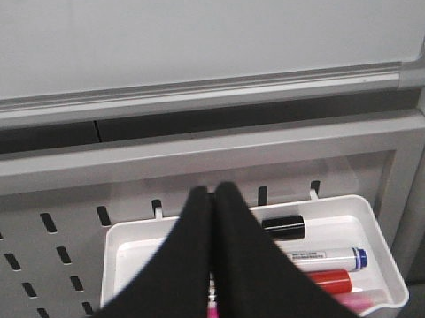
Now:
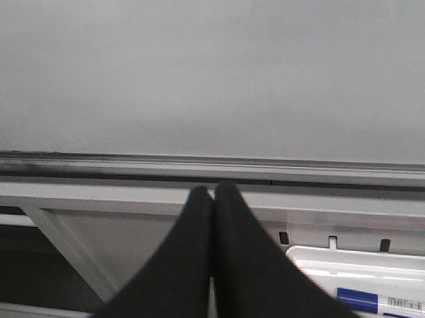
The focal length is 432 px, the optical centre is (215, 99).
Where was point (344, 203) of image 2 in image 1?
[158, 148]
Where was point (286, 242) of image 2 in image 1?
[106, 221]
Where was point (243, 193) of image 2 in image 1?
[44, 154]
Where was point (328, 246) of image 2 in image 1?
[153, 216]
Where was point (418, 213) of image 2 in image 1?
[231, 145]
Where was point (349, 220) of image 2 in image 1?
[164, 166]
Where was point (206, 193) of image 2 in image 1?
on the gripper
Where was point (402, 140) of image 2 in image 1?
[197, 48]
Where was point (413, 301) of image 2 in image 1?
hidden
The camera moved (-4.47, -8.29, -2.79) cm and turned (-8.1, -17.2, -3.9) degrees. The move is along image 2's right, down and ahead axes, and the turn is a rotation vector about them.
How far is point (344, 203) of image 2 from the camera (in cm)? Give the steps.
Match in image 1: (158, 148)
Lens distortion: small
Corrected for the turn = (158, 148) rotated by (8.1, 17.2, 3.9) degrees = (288, 87)
Parallax in y = 87 - 203 = -116 px
Pixels from centre = 87 - 99 = -12 px
Depth = (focal length * move down - pixels from centre * move ahead) / parallax = (432 * (-8.29) - (-12) * (-2.79)) / (-116) = (-3581.28 - 33.48) / (-116) = -3614.76 / (-116) = 31.2 cm
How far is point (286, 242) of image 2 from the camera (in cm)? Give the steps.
Match in image 1: (106, 221)
Lens distortion: small
Corrected for the turn = (106, 221) rotated by (8.1, 17.2, 3.9) degrees = (234, 151)
Parallax in y = 151 - 242 = -91 px
Pixels from centre = 151 - 99 = 52 px
Depth = (focal length * move down - pixels from centre * move ahead) / parallax = (432 * (-8.29) - 52 * (-2.79)) / (-91) = (-3581.28 - (-145.08)) / (-91) = -3436.2 / (-91) = 37.8 cm
